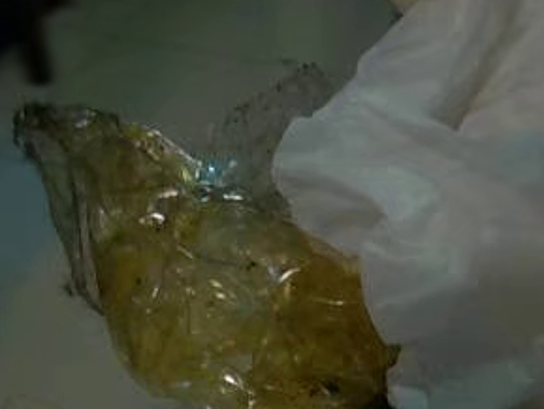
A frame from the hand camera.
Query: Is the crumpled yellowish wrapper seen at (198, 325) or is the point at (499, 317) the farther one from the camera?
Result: the crumpled yellowish wrapper seen at (198, 325)
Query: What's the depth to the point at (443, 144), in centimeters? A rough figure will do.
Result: 9 cm.
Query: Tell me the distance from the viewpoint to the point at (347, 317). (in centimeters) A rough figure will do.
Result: It's about 10 cm away.
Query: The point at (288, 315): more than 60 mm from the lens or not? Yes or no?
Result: yes
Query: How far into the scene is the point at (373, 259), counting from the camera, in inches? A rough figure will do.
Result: Its depth is about 3 in.
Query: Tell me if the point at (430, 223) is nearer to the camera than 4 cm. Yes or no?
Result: no
